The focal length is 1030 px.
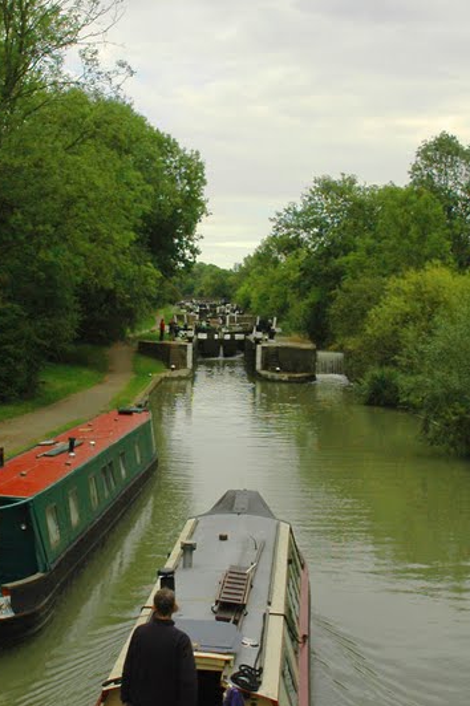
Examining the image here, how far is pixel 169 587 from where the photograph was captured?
7.84 m

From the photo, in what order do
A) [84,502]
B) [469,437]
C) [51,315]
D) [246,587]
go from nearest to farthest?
[246,587], [84,502], [469,437], [51,315]

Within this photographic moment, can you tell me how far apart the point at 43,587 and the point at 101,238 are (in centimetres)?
2134

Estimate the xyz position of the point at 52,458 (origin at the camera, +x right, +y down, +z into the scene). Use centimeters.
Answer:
(-263, 152, 1465)

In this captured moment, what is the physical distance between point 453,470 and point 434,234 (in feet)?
96.5

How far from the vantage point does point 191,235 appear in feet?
179

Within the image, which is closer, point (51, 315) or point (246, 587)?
point (246, 587)

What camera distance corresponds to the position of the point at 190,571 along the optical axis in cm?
996

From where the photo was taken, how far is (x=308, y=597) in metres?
11.8

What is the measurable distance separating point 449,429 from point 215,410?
1114 centimetres

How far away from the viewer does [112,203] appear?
30.0 metres

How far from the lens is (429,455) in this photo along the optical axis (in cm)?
2644

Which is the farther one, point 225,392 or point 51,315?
point 225,392

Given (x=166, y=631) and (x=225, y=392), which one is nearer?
(x=166, y=631)

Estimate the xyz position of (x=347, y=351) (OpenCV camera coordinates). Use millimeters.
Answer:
(5025, -66, 47021)

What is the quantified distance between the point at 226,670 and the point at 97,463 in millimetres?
8609

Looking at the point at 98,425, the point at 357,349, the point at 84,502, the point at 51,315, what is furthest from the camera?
the point at 357,349

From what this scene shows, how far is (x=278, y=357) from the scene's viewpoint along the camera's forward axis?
5045 cm

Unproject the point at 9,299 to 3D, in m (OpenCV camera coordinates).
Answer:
(-6.83, -1.63, 30.94)

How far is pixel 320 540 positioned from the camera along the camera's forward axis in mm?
16577

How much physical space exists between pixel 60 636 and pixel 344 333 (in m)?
39.1

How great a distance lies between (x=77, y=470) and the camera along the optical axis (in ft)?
46.3

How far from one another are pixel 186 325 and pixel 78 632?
60.5 m
